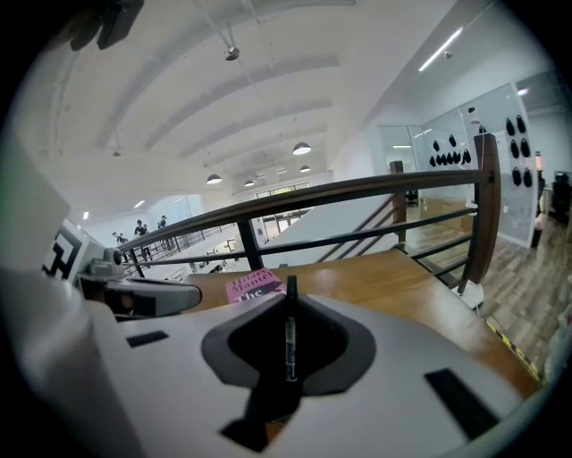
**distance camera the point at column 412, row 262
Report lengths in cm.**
33.7

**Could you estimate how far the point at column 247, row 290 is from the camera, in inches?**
14.6

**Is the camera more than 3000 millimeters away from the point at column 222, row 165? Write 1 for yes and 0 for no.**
1

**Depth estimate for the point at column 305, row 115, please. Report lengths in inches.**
133.9

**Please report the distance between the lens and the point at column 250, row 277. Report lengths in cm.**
43.8

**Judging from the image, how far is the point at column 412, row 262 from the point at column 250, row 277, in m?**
0.541

